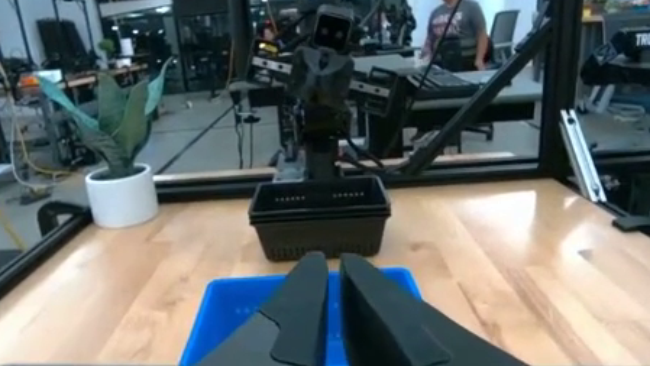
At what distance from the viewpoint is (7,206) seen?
3.559m

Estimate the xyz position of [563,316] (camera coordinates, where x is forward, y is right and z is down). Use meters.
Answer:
(0.415, 0.204, 0.115)

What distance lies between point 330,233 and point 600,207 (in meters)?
0.373

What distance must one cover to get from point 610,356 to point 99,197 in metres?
0.638

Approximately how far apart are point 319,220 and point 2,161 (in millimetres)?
4882

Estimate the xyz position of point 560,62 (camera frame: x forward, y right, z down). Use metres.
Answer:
(0.716, 0.342, -0.175)

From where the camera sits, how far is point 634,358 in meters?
0.362

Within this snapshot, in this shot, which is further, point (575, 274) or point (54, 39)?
point (54, 39)

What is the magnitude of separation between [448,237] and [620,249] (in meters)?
0.177

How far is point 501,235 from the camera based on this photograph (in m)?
0.579

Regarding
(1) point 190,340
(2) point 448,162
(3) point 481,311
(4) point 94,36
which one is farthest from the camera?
(4) point 94,36

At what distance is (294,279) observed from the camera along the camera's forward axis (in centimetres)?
8.9

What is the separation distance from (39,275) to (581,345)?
0.578 metres

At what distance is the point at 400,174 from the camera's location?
0.782 metres

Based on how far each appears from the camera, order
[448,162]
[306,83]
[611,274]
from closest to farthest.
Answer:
[611,274]
[306,83]
[448,162]

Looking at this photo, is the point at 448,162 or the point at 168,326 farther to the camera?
the point at 448,162

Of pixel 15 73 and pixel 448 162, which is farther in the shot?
pixel 15 73

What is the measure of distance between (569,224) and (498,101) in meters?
0.533

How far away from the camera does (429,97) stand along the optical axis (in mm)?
1232

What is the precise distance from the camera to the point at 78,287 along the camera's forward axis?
0.512 meters

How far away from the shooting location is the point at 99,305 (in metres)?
0.472

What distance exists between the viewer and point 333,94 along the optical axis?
0.564m

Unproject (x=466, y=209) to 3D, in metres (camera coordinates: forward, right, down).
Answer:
(0.670, 0.195, 0.037)
